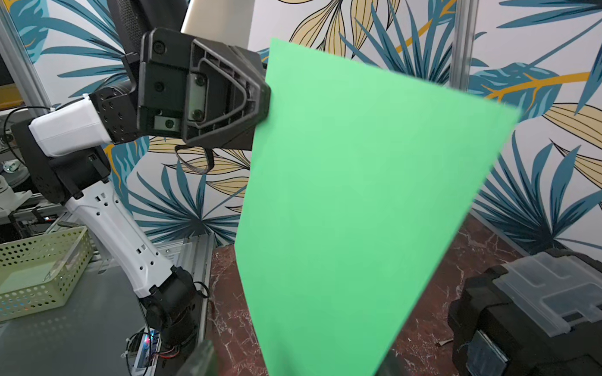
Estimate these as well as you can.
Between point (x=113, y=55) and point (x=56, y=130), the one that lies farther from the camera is point (x=113, y=55).
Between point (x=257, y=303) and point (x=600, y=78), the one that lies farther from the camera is point (x=600, y=78).
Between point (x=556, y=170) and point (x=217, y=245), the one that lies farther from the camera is point (x=217, y=245).
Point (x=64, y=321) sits 63.8 cm from the camera.
